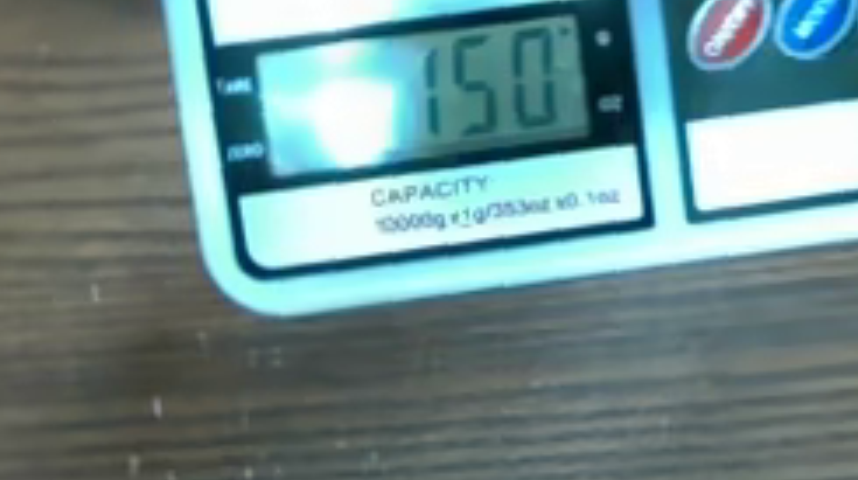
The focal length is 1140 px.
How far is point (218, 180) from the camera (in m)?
0.18
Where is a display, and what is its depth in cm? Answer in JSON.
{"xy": [429, 92], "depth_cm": 18.4}
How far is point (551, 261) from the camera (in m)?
0.19
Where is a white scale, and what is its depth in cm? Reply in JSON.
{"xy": [639, 15], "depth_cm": 18.4}
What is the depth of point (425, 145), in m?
0.18
